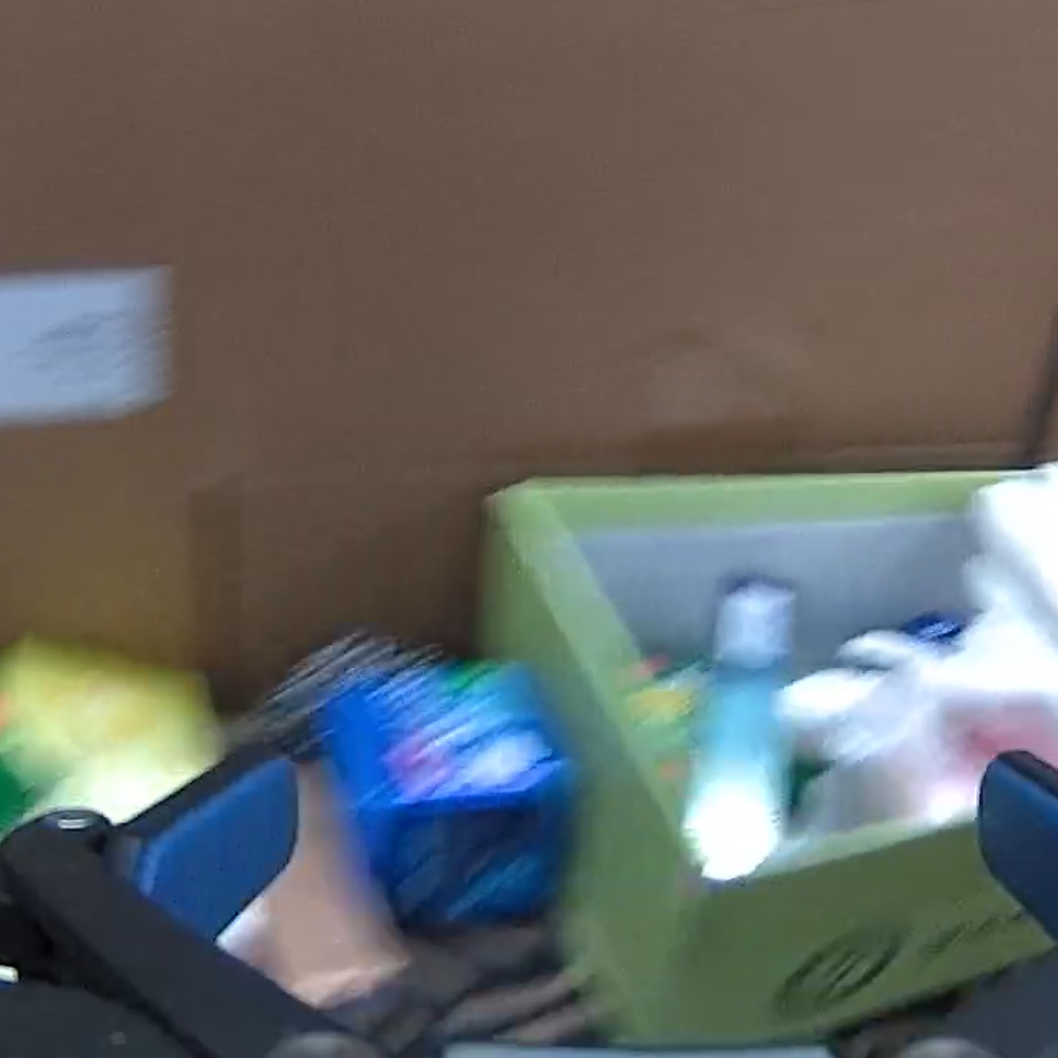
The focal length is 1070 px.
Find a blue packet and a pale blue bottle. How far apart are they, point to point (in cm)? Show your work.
Blue packet: pixel (460, 787), depth ≈ 25.9 cm
Pale blue bottle: pixel (740, 730), depth ≈ 29.6 cm
Gap in the image plane ≈ 7.4 cm
Depth gap = 29.6 - 25.9 = 3.7 cm
Total distance = sqrt(gap in the image plane^2 + depth gap^2) = sqrt(7.4^2 + 3.7^2) = 8.3 cm
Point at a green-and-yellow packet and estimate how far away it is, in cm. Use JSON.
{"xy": [16, 744], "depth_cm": 22.9}
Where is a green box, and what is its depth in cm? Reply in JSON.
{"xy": [919, 945], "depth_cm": 25.6}
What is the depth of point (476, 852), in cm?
26.9
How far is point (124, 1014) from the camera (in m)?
0.060
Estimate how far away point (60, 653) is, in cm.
30.5
